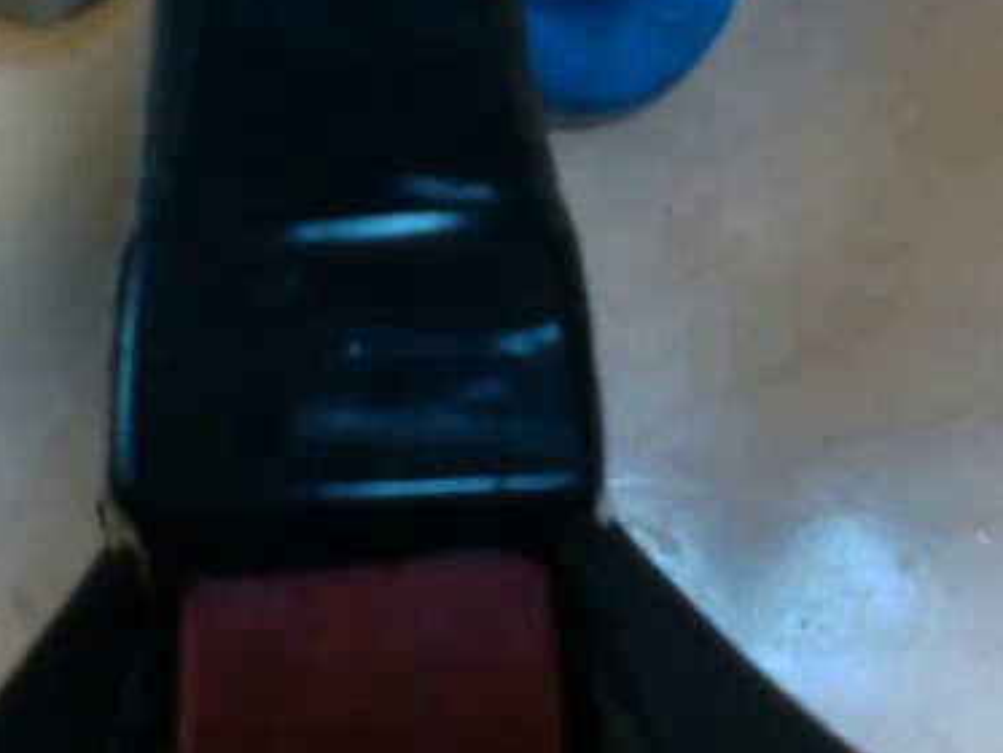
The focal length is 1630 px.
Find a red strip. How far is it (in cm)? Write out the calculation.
Location: (358, 703)
Endpoints: (181, 699), (560, 699)
Apparent size = 560 − 181 = 379 px
Physical size ≈ 1.9 cm
Depth = focal length × physical size ÷ apparent size = 1630 × 1.9 ÷ 379 = 8.2 cm
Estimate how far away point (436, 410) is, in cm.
8.4
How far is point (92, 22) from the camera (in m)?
0.264
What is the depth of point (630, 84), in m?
0.244
